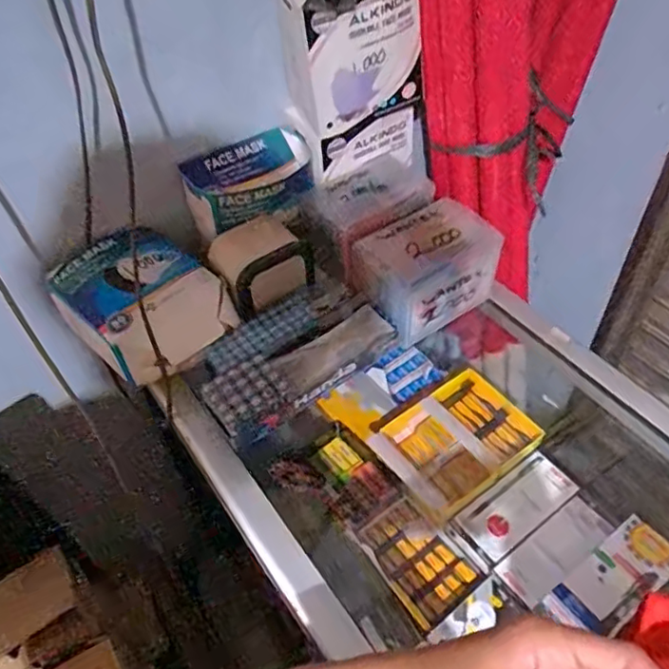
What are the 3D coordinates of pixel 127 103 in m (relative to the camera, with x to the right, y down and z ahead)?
(-0.235, -0.263, 0.687)

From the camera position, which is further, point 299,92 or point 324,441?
point 324,441

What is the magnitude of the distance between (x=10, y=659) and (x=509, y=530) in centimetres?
54.1

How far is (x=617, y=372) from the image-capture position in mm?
1049

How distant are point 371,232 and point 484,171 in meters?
0.167

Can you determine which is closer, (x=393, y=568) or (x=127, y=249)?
(x=127, y=249)

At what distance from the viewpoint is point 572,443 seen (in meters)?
0.742

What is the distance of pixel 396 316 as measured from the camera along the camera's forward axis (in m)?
0.590

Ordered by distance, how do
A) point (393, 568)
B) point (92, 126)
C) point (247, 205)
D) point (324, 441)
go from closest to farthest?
point (92, 126), point (247, 205), point (393, 568), point (324, 441)

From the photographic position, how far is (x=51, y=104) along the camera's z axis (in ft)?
1.955

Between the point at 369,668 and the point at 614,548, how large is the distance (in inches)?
15.75

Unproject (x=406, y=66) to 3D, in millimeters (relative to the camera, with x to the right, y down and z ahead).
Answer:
(73, -274, 616)

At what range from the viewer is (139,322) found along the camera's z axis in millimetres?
540

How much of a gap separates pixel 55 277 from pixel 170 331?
128mm

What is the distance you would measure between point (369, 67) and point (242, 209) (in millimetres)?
187

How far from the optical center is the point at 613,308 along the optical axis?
1004 mm

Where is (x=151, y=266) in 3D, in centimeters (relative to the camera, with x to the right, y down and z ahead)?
(-18.2, -6.8, 60.0)

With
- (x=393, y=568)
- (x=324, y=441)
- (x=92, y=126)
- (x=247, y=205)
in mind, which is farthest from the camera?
(x=324, y=441)

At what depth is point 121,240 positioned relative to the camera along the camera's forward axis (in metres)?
0.594

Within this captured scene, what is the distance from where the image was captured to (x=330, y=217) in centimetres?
62.1

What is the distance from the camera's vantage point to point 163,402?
0.584m

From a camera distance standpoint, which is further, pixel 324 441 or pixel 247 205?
pixel 324 441

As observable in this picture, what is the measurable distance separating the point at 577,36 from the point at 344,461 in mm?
587
